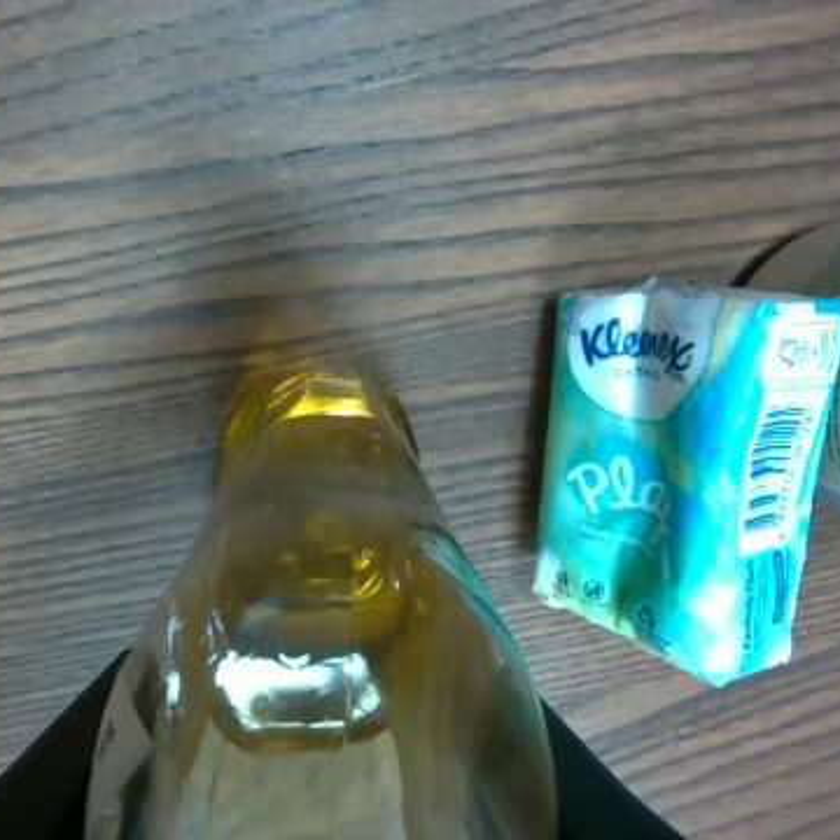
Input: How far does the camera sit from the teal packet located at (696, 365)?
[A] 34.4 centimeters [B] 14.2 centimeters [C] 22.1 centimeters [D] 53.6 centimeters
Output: B
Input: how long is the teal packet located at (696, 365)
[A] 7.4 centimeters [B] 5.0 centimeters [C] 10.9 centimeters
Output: A
